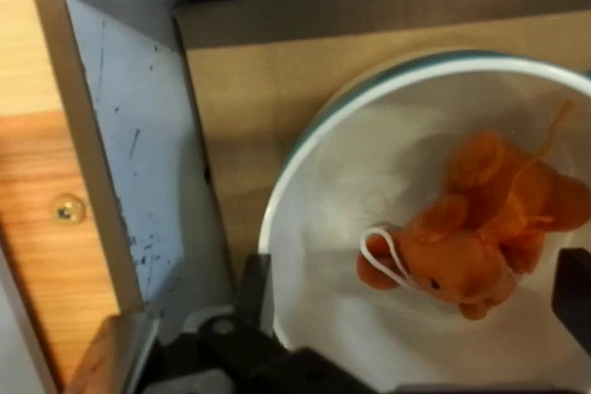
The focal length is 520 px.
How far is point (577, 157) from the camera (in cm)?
17.3
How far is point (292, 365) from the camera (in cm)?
9.4
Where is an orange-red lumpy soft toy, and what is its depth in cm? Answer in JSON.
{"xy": [473, 239], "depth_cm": 17.2}
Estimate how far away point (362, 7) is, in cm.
18.7
